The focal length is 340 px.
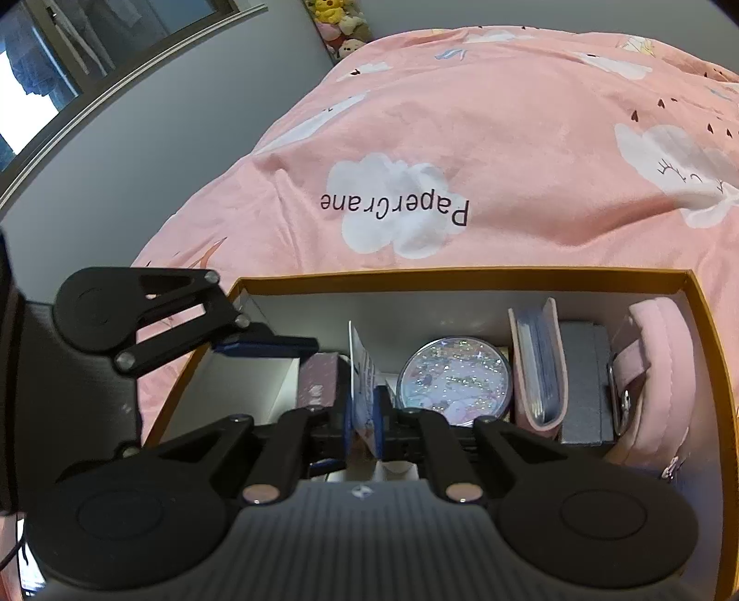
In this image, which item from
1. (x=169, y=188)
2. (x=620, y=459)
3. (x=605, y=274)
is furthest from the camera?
(x=169, y=188)

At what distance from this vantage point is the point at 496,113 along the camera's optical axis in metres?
0.293

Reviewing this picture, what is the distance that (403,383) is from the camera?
8.21 inches

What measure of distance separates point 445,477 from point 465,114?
350 millimetres

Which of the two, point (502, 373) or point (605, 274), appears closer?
point (605, 274)

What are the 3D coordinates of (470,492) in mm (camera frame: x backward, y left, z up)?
(-55, -20, -33)

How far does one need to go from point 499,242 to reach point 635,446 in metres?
0.219

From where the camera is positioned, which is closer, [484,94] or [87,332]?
[87,332]

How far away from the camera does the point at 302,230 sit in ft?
1.184

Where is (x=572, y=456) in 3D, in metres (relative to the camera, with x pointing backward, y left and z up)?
(-0.063, -0.047, -0.032)

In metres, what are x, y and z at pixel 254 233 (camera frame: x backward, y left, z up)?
(-0.374, 0.123, 0.089)

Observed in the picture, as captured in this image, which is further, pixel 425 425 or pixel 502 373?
pixel 502 373

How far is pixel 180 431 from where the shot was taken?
0.187 m

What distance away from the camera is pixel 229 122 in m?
1.279

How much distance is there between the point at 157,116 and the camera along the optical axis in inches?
39.74

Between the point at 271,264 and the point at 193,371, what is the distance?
0.165 metres

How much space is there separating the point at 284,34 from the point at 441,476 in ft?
6.436

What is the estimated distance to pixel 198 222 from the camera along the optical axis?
467mm

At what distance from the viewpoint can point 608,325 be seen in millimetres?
162

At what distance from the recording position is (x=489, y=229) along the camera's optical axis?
11.55 inches

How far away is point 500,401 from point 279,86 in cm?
176.7

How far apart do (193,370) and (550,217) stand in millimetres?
304

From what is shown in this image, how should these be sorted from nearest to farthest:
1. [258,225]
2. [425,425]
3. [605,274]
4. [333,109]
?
1. [425,425]
2. [605,274]
3. [258,225]
4. [333,109]
